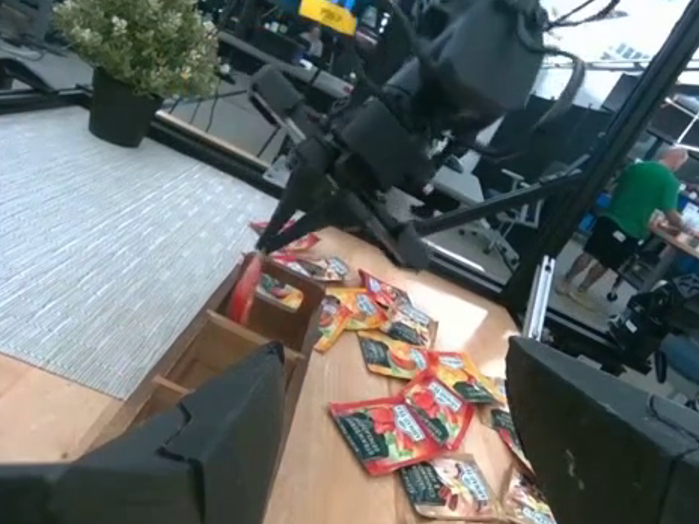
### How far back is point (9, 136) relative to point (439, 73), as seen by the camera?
about 20.9 cm

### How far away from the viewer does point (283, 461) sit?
about 30.3 cm

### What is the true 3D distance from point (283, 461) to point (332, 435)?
about 5.0 cm

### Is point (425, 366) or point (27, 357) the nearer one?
point (27, 357)

